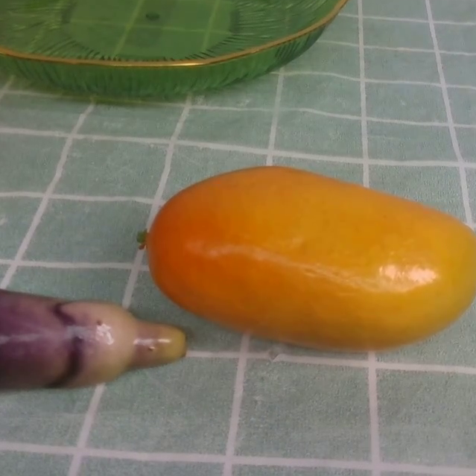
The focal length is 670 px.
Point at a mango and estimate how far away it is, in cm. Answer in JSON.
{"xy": [320, 264], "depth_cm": 21.1}
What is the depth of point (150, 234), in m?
0.230
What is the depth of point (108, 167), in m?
0.315
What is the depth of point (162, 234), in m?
0.224
